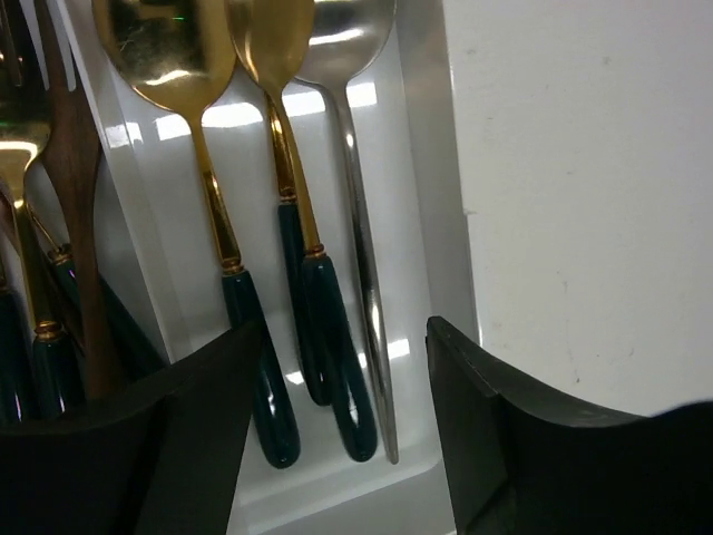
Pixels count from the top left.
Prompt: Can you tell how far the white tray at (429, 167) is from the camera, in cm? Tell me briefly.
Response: From the viewpoint of this photo, the white tray at (429, 167) is 17.1 cm away.

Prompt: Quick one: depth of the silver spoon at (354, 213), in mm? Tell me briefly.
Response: The silver spoon at (354, 213) is at a depth of 172 mm.

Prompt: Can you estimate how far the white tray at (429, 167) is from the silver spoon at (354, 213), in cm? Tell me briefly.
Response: Between the silver spoon at (354, 213) and the white tray at (429, 167), the distance is 3.4 cm.

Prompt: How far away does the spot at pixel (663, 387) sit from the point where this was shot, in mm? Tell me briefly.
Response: In this image, the depth of the spot at pixel (663, 387) is roughly 264 mm.

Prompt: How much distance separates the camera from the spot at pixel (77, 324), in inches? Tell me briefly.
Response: In this image, the depth of the spot at pixel (77, 324) is roughly 5.7 in.

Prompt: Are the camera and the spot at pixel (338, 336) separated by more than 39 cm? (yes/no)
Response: No

